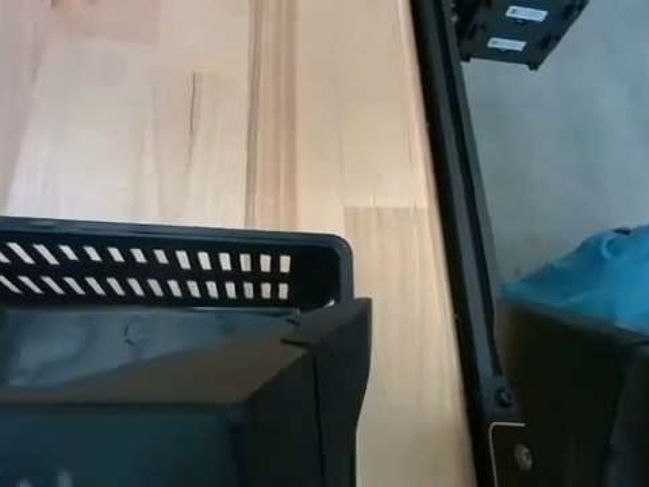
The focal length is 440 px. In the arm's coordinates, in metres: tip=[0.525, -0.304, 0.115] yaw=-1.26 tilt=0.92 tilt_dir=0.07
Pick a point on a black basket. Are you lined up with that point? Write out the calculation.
Black basket: at (31, 263)
Going straight down, the gripper lands at: (335, 418)
Offset right in the image ≈ -0.133 m
Offset up in the image ≈ 0.044 m
Image right, in the arm's axes = (cos(yaw), sin(yaw)) = (cos(-1.26), sin(-1.26)) = (0.306, -0.952)
Image up, in the arm's axes = (-sin(yaw), cos(yaw)) = (0.952, 0.306)
Move = offset right * image right + offset up * image up = -0.133 * (0.306, -0.952) + 0.044 * (0.952, 0.306) = (0.001, 0.140) m
Goal = tip + move = (0.525, -0.304) + (0.001, 0.140) = (0.526, -0.164) m
Length of the move = sqrt(0.001^2 + 0.140^2) = 0.140 m
Lined up (within 0.02 m)? 0.140 >= 0.02, so no
